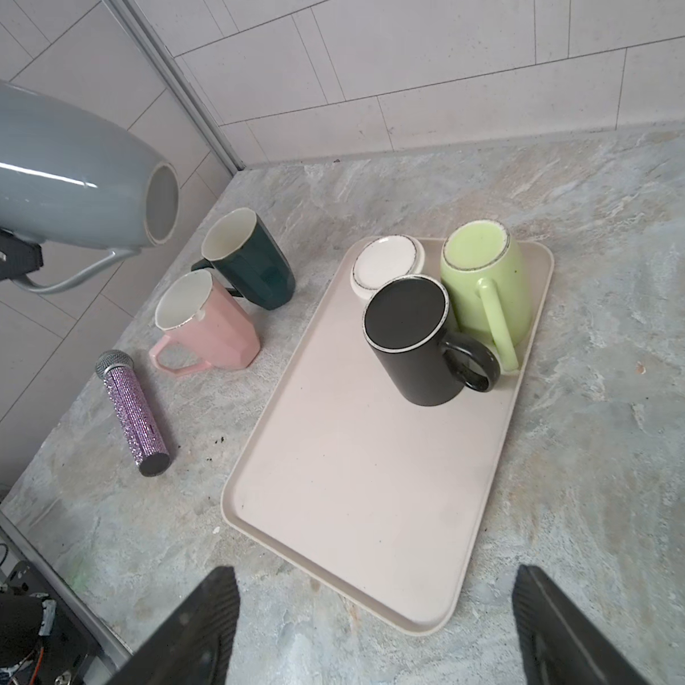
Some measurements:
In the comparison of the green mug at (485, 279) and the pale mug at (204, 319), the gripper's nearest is the green mug.
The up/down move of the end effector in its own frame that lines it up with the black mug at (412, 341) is 3.6 cm down.
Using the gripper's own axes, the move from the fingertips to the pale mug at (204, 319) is 18.5 cm left, 6.2 cm down and 35.5 cm forward.
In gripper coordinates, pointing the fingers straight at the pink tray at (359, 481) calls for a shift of 0.8 cm left and 17.7 cm down.
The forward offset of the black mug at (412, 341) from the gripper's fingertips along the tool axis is 23.0 cm.
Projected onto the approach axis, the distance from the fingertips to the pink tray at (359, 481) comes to 23.2 cm.
